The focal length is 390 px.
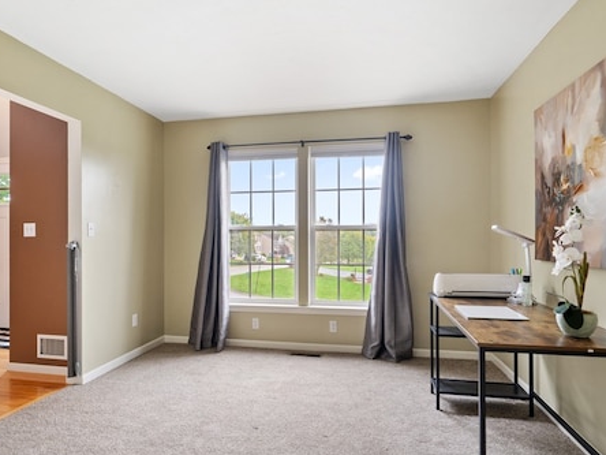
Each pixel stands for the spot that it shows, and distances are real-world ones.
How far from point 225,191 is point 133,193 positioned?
0.90 meters

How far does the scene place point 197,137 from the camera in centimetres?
426

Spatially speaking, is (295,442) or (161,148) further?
(161,148)

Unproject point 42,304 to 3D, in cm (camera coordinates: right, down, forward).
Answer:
(-224, 66, 327)

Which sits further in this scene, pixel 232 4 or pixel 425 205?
pixel 425 205

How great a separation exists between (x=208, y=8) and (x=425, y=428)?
2726 mm

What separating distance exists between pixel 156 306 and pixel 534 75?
3.89 metres

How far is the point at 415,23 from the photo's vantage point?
243cm

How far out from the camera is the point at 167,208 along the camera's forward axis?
430 centimetres

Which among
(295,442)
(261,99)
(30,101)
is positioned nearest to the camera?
(295,442)

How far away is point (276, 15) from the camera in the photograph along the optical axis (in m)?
2.29

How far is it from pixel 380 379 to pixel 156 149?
3.16m

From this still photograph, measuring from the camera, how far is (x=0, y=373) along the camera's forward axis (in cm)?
323

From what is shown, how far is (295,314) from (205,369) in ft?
3.52

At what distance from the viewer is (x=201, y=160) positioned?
4.24 metres

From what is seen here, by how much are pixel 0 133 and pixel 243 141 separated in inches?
122

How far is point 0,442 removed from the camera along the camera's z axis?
211 cm

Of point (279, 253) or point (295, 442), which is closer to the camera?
point (295, 442)

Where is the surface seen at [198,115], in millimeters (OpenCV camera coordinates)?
(-1102, -1170, 4125)

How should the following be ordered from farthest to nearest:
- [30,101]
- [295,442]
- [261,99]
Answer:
[261,99], [30,101], [295,442]

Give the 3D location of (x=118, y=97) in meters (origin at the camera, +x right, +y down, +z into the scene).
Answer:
(-1.68, -1.17, 3.54)

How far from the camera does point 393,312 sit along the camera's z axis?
3.70m

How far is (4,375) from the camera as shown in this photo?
3202mm
